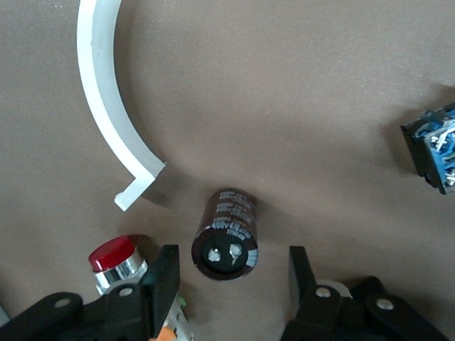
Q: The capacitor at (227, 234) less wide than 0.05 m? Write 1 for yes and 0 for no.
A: 1
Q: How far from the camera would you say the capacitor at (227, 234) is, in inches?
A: 5.7 in
